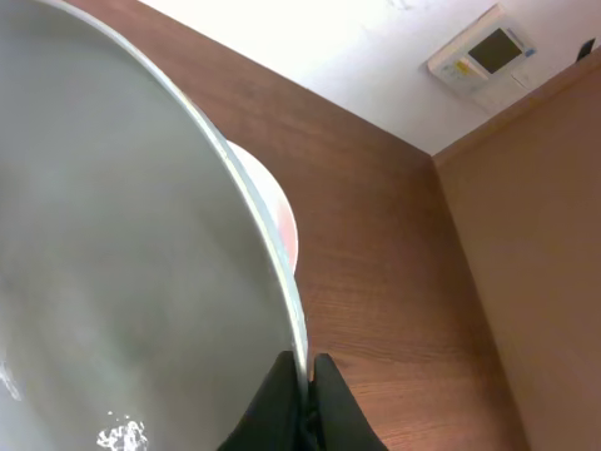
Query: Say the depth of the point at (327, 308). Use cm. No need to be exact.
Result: Depth: 46 cm.
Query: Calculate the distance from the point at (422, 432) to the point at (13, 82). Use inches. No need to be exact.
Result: Straight line: 20 in.
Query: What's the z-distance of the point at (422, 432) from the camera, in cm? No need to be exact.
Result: Depth: 47 cm.
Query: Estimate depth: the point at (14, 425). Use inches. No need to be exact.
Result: I'd estimate 5 in.
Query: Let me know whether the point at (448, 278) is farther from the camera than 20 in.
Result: Yes.
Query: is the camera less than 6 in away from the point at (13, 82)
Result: Yes.
